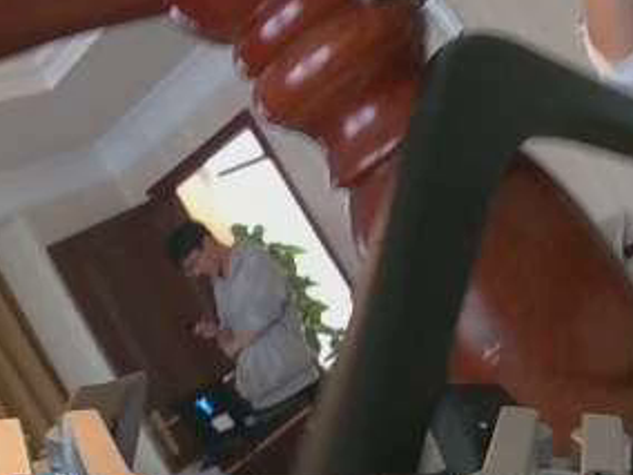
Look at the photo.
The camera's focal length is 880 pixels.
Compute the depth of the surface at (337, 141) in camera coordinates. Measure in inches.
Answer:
12.5 inches
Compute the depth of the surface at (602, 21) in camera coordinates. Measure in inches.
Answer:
46.9 inches
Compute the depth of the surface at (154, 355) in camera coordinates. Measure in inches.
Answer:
176.1 inches
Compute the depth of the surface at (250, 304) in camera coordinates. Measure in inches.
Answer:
139.4 inches
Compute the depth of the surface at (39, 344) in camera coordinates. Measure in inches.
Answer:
195.5 inches
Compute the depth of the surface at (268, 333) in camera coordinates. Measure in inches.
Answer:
138.5 inches
